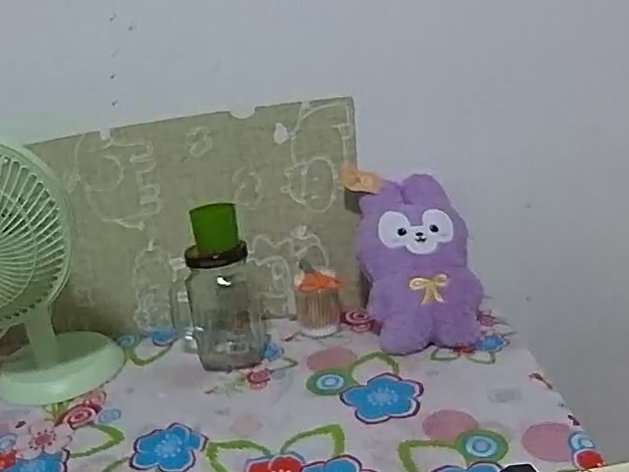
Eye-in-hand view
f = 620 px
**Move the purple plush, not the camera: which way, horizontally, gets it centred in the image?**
Left

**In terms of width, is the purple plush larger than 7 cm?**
Yes

